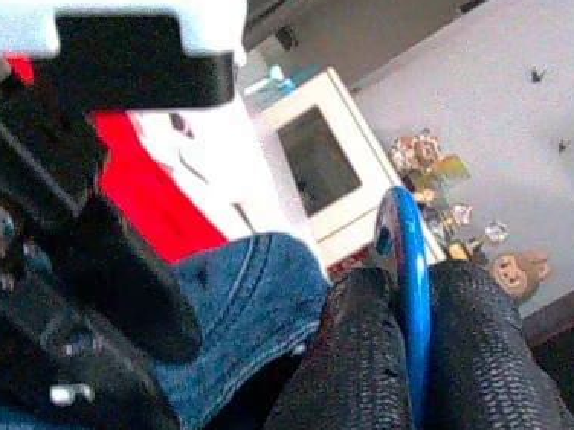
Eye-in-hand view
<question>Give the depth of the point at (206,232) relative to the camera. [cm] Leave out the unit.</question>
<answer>57.9</answer>
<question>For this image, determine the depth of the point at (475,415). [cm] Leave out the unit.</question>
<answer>5.9</answer>
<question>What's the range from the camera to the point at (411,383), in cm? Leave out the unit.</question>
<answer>6.8</answer>
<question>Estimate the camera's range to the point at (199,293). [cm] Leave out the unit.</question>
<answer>25.1</answer>
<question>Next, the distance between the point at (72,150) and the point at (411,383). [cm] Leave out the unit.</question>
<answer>10.2</answer>
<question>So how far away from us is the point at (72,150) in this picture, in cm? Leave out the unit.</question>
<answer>14.2</answer>
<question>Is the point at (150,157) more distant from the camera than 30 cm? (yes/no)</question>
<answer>Yes</answer>
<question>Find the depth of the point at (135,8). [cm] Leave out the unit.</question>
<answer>11.2</answer>
